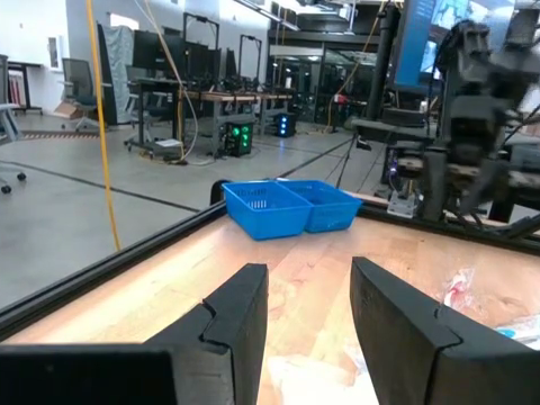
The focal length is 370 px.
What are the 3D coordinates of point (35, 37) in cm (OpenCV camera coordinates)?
(-302.6, -212.7, 470.8)

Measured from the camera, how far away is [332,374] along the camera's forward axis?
32.8 centimetres

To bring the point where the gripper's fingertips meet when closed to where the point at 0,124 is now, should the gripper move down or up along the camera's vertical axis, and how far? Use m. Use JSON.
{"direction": "up", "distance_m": 0.651}

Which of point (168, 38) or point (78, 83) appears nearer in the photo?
point (168, 38)

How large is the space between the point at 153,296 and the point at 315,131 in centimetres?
502.6

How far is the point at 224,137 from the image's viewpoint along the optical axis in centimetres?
454.9

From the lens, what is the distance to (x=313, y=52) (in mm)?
4866

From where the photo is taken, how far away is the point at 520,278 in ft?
1.85

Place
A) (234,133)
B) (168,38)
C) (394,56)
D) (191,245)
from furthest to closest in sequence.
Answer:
(234,133) > (168,38) > (394,56) > (191,245)

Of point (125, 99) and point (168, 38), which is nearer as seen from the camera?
point (168, 38)

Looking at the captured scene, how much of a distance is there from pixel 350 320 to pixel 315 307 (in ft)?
0.14

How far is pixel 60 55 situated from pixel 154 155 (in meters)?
2.04

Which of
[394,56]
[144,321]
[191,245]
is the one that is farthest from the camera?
[394,56]

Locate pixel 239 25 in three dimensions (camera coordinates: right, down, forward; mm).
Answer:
(-409, -2345, 4831)

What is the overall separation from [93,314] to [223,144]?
169.60 inches

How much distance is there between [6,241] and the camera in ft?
7.24

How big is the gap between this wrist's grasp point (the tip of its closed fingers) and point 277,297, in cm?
34.5

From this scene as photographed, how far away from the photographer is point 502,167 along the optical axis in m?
0.42

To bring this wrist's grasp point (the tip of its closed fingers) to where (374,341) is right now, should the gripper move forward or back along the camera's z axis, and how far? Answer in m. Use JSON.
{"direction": "back", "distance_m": 0.025}

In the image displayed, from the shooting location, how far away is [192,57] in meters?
4.01

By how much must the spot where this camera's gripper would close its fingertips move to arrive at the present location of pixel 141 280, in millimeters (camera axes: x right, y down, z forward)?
(-169, 76, 338)

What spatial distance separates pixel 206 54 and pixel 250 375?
441.8 centimetres

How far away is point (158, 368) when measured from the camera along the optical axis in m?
0.04

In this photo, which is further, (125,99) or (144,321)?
(125,99)

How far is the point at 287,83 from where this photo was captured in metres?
5.04

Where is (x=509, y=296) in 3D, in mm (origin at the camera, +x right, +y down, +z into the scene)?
(339, 133, 506)

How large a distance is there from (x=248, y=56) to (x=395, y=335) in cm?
526.3
